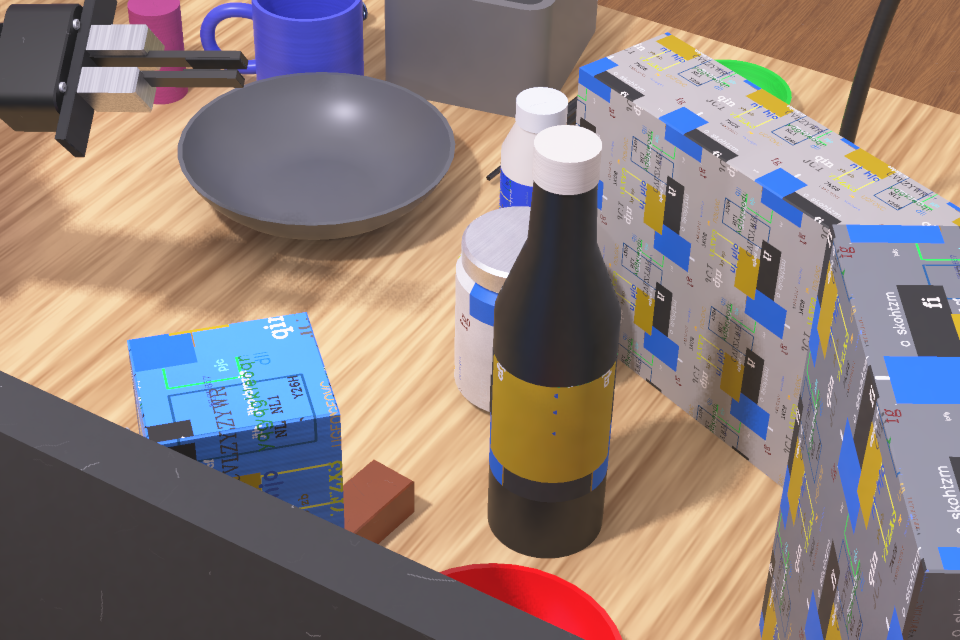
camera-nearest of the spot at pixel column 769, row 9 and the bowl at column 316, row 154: the bowl at column 316, row 154
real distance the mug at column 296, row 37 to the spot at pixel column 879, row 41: 38 cm
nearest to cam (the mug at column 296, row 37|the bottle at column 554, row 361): the bottle
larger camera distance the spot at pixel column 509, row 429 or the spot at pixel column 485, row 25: the spot at pixel column 485, row 25
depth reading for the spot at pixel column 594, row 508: 91 cm
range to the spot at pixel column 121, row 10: 134 cm
